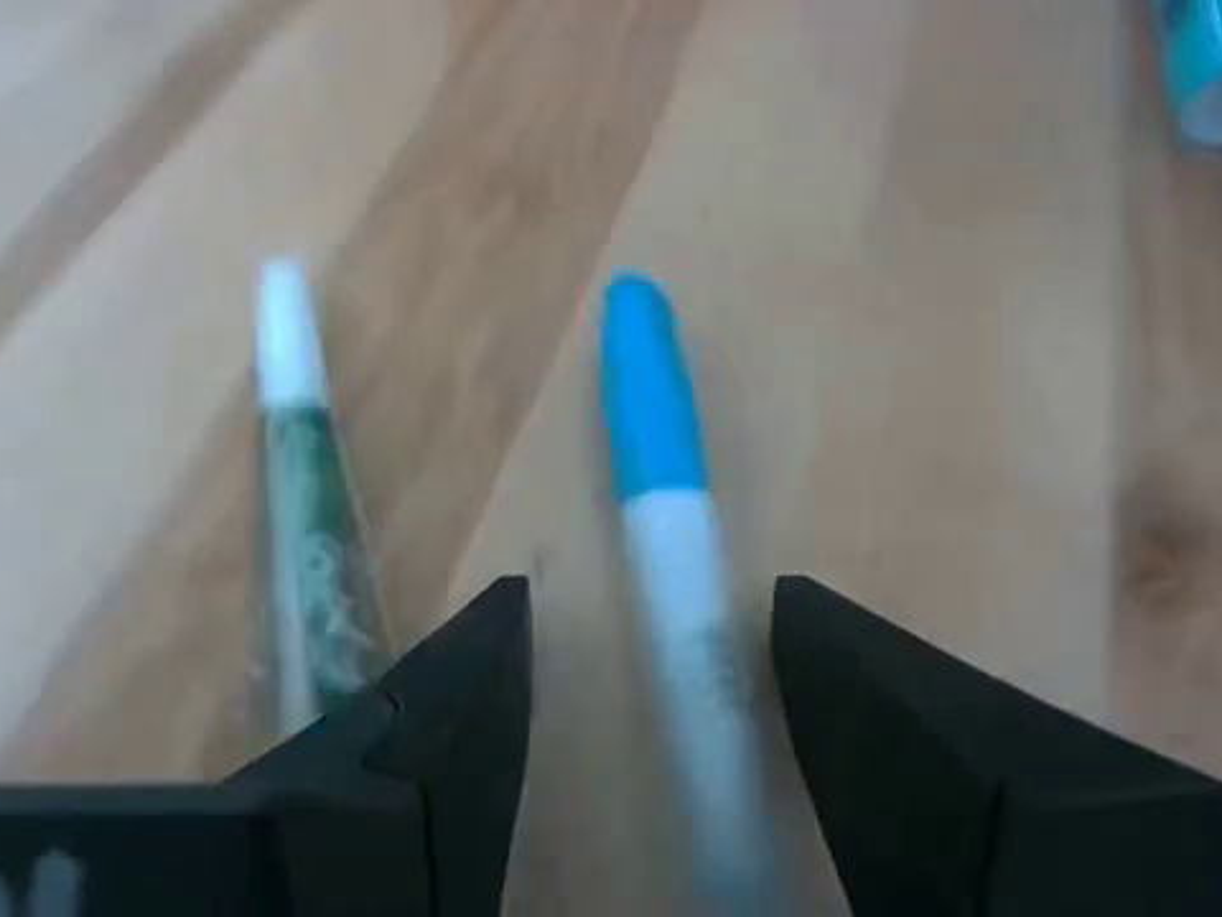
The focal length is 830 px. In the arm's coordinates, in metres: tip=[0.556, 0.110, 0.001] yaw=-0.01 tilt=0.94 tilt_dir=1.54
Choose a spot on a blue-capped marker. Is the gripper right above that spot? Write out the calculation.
Blue-capped marker: at (653, 520)
Going straight down, the gripper lands at: (654, 605)
Gap right in the picture ≈ 0.000 m
Gap up in the picture ≈ 0.010 m
Picture right, in the arm's axes = (cos(yaw), sin(yaw)) = (cos(-0.01), sin(-0.01)) = (1.000, -0.010)
Picture up, in the arm's axes = (-sin(yaw), cos(yaw)) = (0.010, 1.000)
Move = gap right × picture right + gap up × picture up = 0.000 × (1.000, -0.010) + 0.010 × (0.010, 1.000) = (0.000, 0.010) m
Goal = tip + move = (0.556, 0.110) + (0.000, 0.010) = (0.556, 0.120) m
Length of the move = √(0.000² + 0.010²) = 0.010 m
Lined up (within 0.02 m)? 0.010 < 0.02, so yes
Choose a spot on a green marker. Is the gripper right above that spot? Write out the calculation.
Green marker: at (299, 485)
Going straight down, the gripper lands at: (654, 605)
Gap right in the picture ≈ -0.048 m
Gap up in the picture ≈ 0.016 m
Picture right, in the arm's axes = (cos(yaw), sin(yaw)) = (cos(-0.01), sin(-0.01)) = (1.000, -0.010)
Picture up, in the arm's axes = (-sin(yaw), cos(yaw)) = (0.010, 1.000)
Move = gap right × picture right + gap up × picture up = -0.048 × (1.000, -0.010) + 0.016 × (0.010, 1.000) = (-0.048, 0.016) m
Goal = tip + move = (0.556, 0.110) + (-0.048, 0.016) = (0.508, 0.126) m
Length of the move = √((-0.048)² + 0.016²) = 0.051 m
Lined up (within 0.02 m)? 0.051 ≥ 0.02, so no
